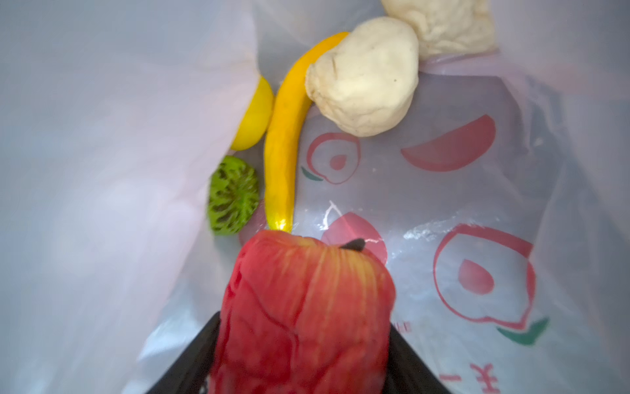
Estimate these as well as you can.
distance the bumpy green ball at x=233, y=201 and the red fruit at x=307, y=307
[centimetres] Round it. Around 14 cm
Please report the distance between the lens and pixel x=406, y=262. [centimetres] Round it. Around 18 cm
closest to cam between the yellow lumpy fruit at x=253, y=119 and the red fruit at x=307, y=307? The red fruit
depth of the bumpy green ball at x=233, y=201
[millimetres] Around 190 mm
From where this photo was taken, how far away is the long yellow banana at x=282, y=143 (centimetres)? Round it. Around 20 cm
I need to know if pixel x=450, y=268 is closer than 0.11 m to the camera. No
